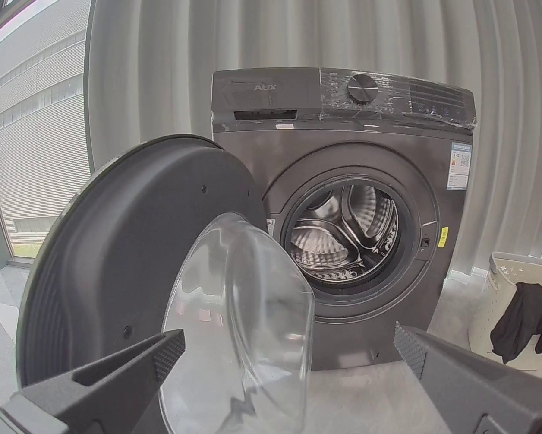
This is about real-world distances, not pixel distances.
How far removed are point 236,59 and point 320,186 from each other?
0.609 m

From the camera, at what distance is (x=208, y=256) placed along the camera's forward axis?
0.623 ft

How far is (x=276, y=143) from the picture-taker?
16.60 inches

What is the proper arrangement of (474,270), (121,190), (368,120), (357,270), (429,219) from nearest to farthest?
(121,190)
(368,120)
(429,219)
(357,270)
(474,270)

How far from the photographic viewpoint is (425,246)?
1.552 ft

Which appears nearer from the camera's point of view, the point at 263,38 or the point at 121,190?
the point at 121,190

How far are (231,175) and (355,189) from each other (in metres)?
0.580

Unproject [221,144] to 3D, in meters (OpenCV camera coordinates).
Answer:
(-0.099, -0.145, 0.430)

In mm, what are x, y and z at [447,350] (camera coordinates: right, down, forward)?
(62, 48, 58)

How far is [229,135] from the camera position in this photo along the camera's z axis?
1.386ft

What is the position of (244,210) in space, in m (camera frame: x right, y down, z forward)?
(-0.037, -0.009, 0.305)

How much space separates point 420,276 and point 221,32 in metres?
1.027

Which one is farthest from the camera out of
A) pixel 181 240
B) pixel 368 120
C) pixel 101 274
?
pixel 368 120

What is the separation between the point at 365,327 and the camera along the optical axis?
0.551 m

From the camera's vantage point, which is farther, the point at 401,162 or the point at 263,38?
the point at 263,38

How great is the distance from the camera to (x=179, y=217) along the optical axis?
16.2 centimetres

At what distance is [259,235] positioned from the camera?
28.7cm

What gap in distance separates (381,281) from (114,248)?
567mm

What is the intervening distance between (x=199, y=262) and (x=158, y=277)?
46mm

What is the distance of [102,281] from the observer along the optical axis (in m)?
0.095

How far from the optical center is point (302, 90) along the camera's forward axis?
383 millimetres

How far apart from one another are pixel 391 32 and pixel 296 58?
0.403 m

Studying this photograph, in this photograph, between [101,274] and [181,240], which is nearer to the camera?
[101,274]
